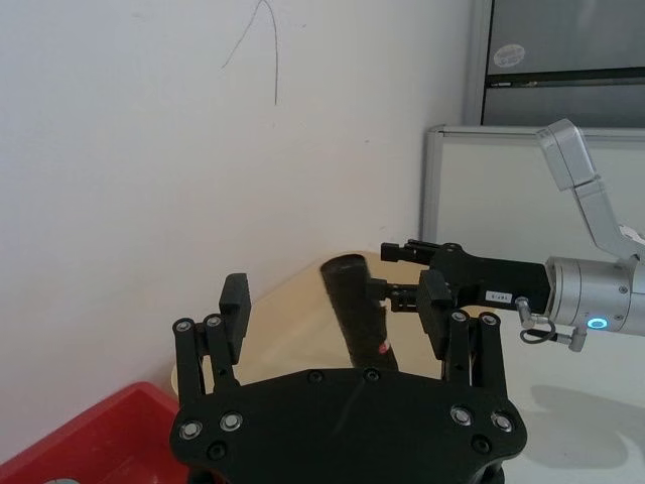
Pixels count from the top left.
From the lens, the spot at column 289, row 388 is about 12.2 cm away.
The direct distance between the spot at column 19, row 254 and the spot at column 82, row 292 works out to 5.9 cm.
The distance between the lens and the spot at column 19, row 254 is 27.7 cm.
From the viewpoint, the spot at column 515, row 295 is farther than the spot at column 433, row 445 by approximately 22.2 cm.
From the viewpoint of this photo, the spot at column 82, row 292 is 32.2 cm away.
